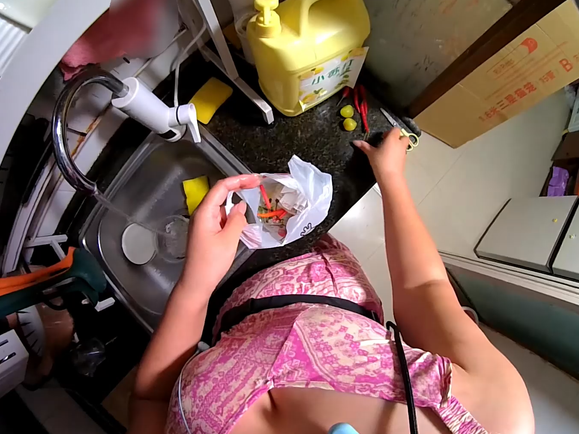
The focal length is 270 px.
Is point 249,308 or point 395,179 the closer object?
point 249,308

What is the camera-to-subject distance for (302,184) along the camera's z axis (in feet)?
1.341

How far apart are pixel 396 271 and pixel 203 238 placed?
28.4cm

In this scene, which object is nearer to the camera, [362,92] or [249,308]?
[249,308]

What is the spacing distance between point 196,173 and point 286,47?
1.681 feet

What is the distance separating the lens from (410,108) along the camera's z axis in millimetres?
507

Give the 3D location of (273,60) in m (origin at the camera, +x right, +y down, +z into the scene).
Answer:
(-0.025, -0.233, 0.345)

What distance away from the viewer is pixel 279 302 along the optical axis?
0.353 m

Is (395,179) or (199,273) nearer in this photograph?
(199,273)

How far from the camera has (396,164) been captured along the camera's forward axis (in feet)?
1.456

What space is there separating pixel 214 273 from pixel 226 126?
391 mm

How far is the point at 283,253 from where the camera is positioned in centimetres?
55.1

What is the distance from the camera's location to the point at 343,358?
0.646 ft

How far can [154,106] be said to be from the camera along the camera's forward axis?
412 millimetres

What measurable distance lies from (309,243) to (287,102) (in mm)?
293

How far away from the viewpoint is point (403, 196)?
407 mm

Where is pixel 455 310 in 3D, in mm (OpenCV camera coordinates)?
(191, 104, 247)

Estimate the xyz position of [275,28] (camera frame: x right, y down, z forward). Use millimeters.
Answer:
(-21, -257, 292)

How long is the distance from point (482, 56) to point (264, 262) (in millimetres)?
550

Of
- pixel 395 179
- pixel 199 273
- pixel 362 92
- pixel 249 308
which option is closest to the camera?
pixel 199 273

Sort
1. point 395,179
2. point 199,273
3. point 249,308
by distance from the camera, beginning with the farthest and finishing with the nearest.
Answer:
point 395,179
point 249,308
point 199,273

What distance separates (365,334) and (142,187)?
0.661 meters

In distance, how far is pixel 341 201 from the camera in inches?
21.90
